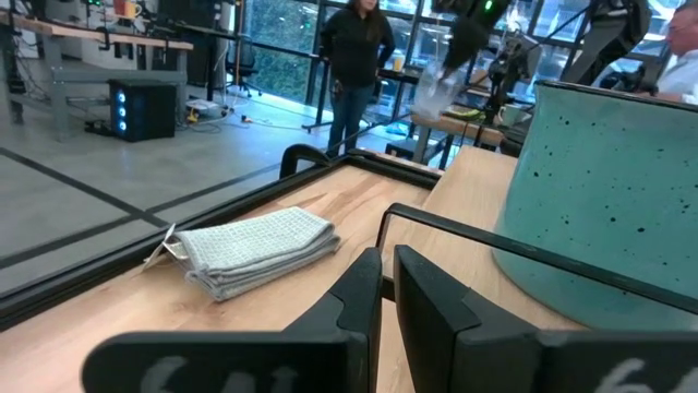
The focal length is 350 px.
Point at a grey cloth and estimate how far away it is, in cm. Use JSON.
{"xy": [243, 252], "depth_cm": 38.1}
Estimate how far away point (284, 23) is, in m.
4.697
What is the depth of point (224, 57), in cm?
464.8
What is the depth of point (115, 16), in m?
3.000
